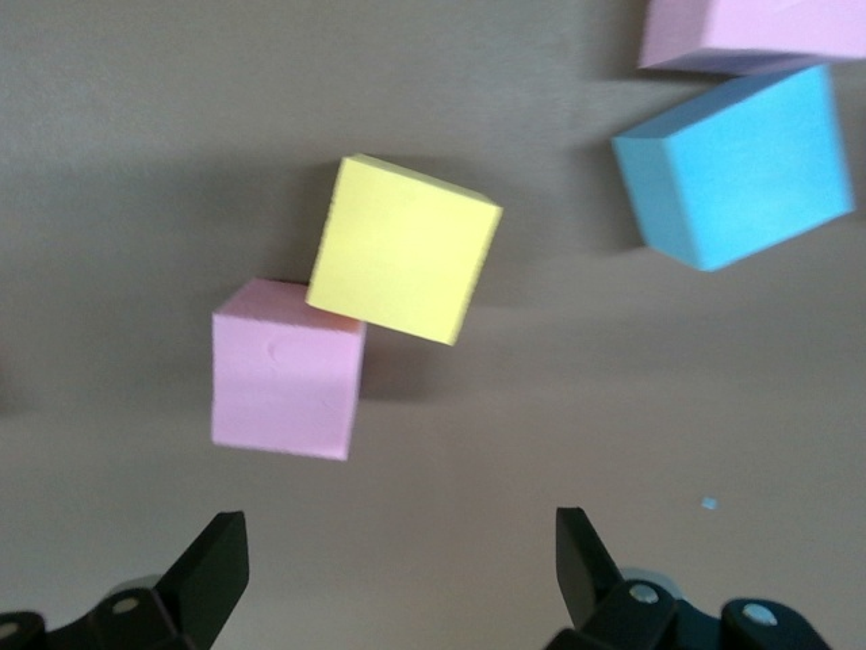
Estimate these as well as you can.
Q: If this image loads line by line from the top down, which of the yellow cube near (407, 236) or the pink block near (287, 355) appears on screen first?
A: The yellow cube
Q: If one person said the yellow cube near (407, 236) is left of the light blue block near (738, 169) and another said the light blue block near (738, 169) is left of the yellow cube near (407, 236), which claim would be wrong, the second claim or the first claim?
A: The second claim
Q: If every pixel's x were replaced by width minus x, which side would the light blue block near (738, 169) land on, right or left?
A: Left
Q: Which of the light blue block near (738, 169) or the pink block near (287, 355) has the larger y coordinate if y increases upward in the image?
A: The light blue block
